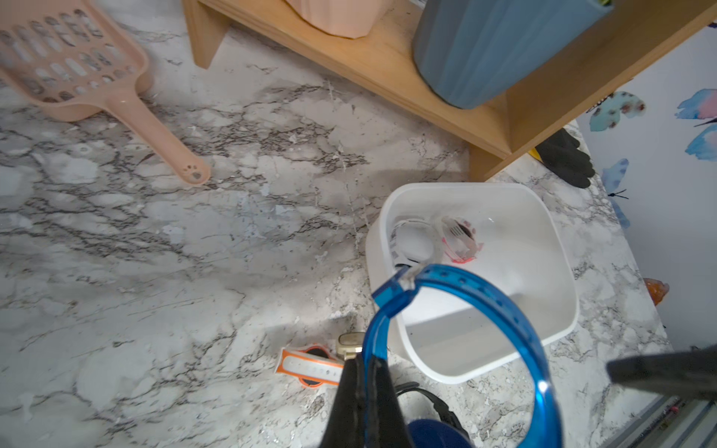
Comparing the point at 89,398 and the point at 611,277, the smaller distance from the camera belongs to the point at 89,398.
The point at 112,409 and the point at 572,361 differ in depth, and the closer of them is the point at 112,409.
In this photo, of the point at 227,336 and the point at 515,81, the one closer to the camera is the point at 227,336.
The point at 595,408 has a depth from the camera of 34.0 centimeters.
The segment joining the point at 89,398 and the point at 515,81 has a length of 40.9 centimeters.
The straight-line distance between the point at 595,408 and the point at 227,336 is 47.0 centimeters.
